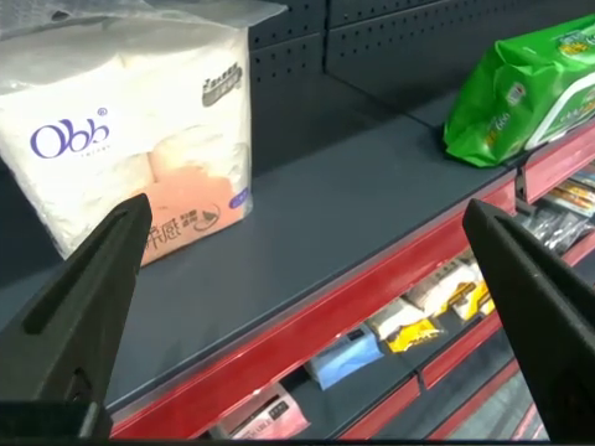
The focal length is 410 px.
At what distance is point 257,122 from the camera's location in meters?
0.493

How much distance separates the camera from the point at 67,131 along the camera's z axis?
22.5 centimetres

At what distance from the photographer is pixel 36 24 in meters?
0.210

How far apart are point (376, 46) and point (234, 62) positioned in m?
0.456

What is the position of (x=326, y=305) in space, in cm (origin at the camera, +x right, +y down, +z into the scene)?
(2.2, 6.3, 31.0)

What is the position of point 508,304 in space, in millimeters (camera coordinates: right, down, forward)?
(54, 21, 105)

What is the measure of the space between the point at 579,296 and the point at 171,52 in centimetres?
23.1

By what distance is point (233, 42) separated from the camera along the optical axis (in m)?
0.260

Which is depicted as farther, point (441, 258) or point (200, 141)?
point (441, 258)

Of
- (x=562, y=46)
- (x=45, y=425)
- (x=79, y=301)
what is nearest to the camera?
(x=45, y=425)

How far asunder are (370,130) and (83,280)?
42.6cm

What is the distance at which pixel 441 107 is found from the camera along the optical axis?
51.4 cm

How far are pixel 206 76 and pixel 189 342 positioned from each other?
175 mm

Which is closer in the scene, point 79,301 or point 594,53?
point 79,301

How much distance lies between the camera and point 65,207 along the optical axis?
25.4cm

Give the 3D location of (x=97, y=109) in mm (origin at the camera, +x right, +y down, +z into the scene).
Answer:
(-115, -65, 228)

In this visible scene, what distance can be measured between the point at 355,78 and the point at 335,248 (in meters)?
0.339

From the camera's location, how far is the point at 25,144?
0.216 meters

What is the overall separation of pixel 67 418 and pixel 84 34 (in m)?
0.236

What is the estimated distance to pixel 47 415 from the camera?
0.199ft

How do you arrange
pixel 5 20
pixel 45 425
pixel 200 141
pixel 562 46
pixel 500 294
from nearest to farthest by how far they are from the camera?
pixel 45 425
pixel 500 294
pixel 5 20
pixel 200 141
pixel 562 46

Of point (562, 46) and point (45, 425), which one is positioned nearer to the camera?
point (45, 425)

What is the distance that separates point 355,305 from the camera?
0.327 m
